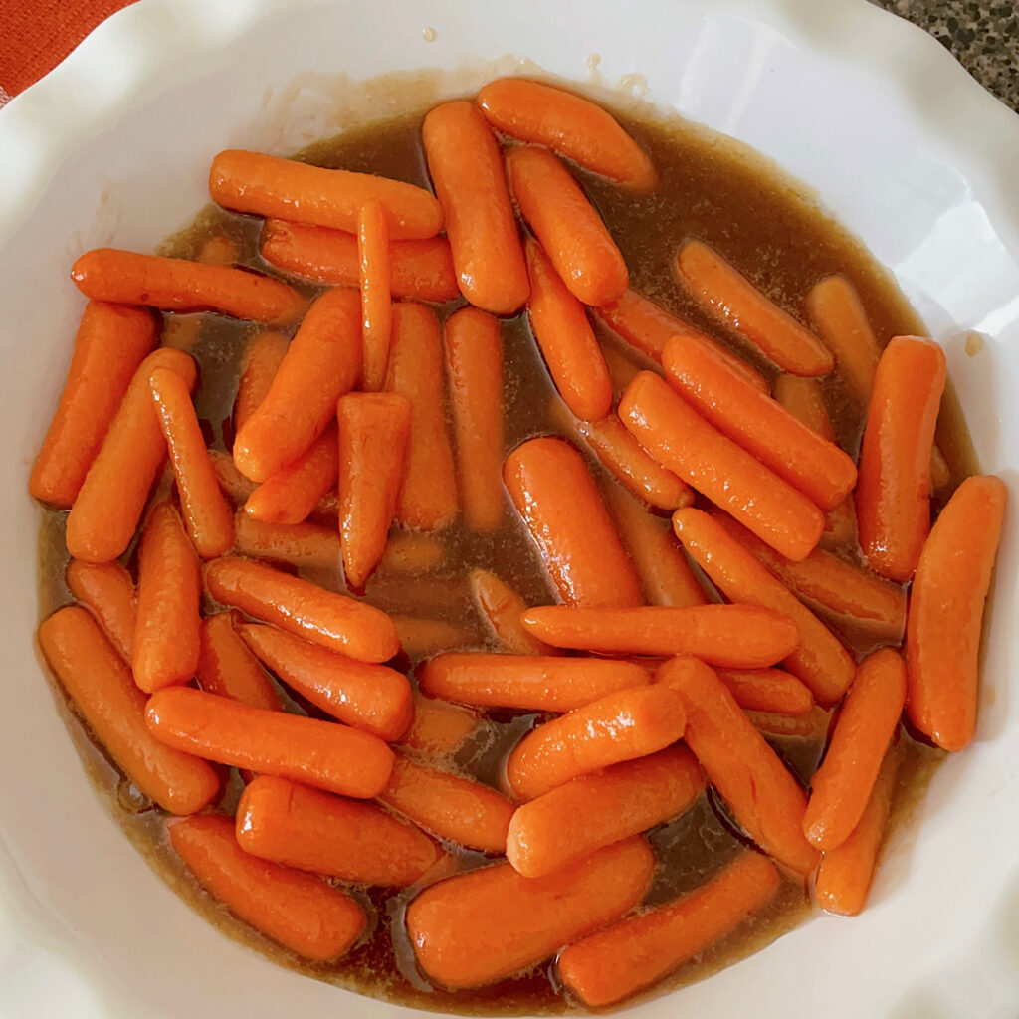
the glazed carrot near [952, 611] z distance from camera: 14.9 inches.
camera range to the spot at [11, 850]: 13.7 inches.
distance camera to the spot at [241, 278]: 15.8 inches.
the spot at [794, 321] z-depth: 16.1 inches.
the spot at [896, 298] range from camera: 16.3 inches.
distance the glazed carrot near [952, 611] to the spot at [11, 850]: 8.0 inches.
